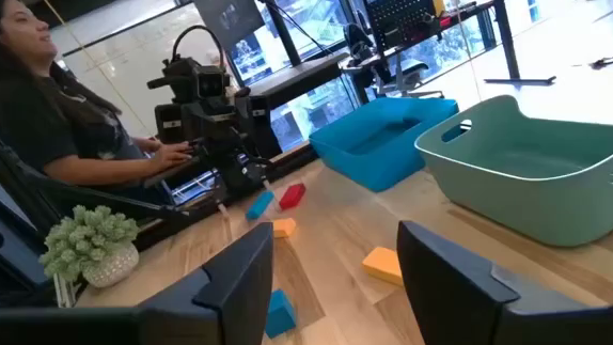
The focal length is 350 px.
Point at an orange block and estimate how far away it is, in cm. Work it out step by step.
Pixel: (379, 264)
Edges: (381, 278), (390, 250)
Span in pixels = √((390 - 381)² + (278 - 250)²) = 29 px
True span ≈ 3.2 cm
Depth = focal length × true span / span in pixels = 350 × 3.2 / 29 = 38.6 cm
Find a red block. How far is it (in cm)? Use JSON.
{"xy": [294, 194], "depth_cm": 62.5}
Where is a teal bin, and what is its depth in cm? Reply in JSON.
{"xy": [543, 197], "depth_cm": 26.4}
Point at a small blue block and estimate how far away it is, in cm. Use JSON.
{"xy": [255, 210], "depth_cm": 63.6}
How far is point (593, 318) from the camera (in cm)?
4.0
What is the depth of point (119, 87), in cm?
303.8
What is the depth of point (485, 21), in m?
3.24
